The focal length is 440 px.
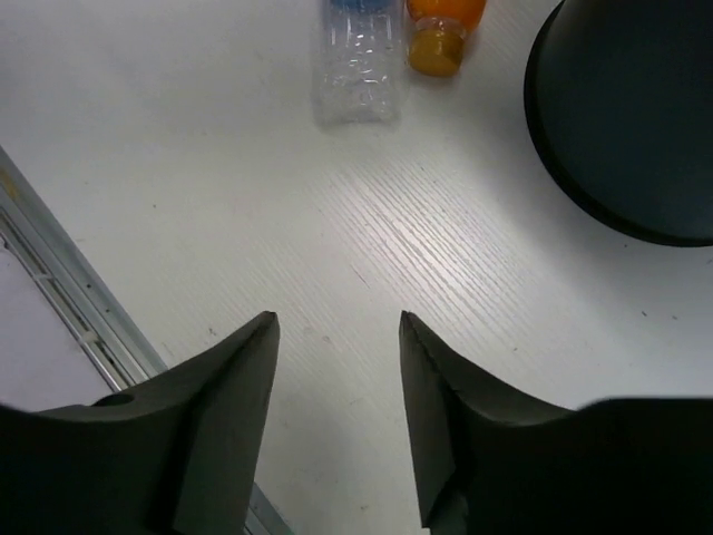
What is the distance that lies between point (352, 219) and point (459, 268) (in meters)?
0.088

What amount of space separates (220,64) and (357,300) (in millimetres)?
221

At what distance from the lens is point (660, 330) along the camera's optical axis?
0.314 meters

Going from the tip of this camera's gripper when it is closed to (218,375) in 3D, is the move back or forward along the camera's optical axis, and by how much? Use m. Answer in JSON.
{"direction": "back", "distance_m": 0.059}

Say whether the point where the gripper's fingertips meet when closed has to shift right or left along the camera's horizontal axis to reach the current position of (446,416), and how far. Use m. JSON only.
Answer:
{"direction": "right", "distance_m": 0.022}

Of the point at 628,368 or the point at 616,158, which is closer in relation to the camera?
the point at 616,158

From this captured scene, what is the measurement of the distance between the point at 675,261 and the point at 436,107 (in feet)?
0.696

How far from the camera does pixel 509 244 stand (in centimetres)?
32.5

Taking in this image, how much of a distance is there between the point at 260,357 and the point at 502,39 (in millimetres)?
336

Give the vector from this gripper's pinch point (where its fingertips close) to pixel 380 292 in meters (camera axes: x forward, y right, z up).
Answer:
(0.176, 0.024, 0.003)

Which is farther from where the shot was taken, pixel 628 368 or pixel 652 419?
pixel 628 368

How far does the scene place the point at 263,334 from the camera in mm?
125

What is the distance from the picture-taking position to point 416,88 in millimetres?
341

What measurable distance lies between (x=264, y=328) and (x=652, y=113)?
0.226 m

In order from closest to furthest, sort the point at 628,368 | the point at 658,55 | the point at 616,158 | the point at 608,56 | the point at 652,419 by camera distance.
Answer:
the point at 652,419, the point at 658,55, the point at 608,56, the point at 616,158, the point at 628,368

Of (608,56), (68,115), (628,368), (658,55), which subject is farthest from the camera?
(68,115)

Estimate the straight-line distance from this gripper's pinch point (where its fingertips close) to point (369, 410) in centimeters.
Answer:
18.7

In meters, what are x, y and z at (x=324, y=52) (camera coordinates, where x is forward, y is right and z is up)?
(0.347, -0.026, 0.177)

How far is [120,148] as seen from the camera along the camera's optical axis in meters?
0.346

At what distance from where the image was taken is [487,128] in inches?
13.21

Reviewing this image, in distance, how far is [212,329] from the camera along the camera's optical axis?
328mm

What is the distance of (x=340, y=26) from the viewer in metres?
0.349

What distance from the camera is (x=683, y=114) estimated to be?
0.689 feet

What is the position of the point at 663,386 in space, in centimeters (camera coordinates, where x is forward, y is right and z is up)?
(30.9, 22.0, -8.0)

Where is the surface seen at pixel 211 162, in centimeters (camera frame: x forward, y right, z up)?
(34.2, -11.5, 8.8)

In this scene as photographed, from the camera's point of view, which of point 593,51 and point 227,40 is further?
point 227,40

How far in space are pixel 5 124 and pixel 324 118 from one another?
26.3 cm
